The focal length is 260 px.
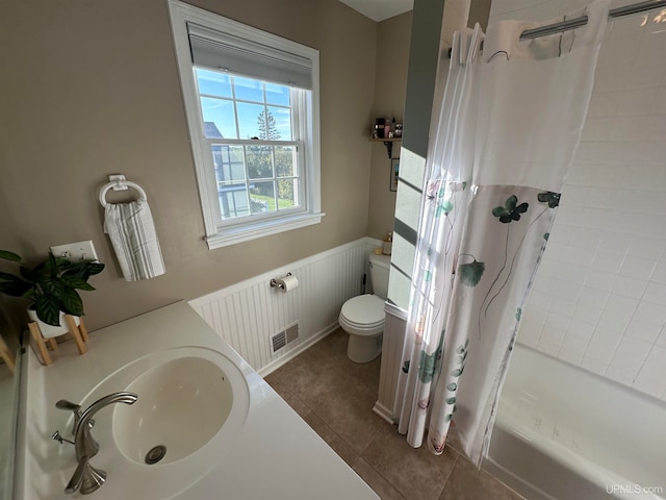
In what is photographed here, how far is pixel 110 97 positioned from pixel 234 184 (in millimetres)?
642

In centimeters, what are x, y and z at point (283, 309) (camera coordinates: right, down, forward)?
(-37, 44, 194)

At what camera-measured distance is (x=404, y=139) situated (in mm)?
1172

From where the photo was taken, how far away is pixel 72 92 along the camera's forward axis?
969 millimetres

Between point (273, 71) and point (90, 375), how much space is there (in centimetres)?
165

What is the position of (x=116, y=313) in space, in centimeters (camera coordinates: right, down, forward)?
(-101, 29, 122)

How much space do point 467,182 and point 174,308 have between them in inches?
58.7

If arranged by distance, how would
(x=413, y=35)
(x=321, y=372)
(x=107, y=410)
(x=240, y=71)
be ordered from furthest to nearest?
1. (x=321, y=372)
2. (x=240, y=71)
3. (x=413, y=35)
4. (x=107, y=410)

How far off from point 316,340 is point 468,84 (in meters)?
2.03

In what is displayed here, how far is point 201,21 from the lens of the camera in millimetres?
1199

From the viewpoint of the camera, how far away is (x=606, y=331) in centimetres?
141

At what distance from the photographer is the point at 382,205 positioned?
2322 millimetres

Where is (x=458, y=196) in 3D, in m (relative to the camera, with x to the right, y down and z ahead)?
(0.50, -0.21, 1.05)

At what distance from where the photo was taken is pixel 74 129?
997 millimetres

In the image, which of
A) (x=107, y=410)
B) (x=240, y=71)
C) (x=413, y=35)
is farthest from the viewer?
(x=240, y=71)

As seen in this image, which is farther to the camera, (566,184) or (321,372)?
(321,372)

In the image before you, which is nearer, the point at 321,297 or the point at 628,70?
the point at 628,70

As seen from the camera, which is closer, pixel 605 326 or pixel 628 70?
pixel 628 70

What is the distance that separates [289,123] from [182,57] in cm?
70

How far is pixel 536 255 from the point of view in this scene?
3.22 ft

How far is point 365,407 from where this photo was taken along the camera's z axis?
171 cm

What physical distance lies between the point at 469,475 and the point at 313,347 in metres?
1.28

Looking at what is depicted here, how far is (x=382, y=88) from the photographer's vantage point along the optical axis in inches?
81.4
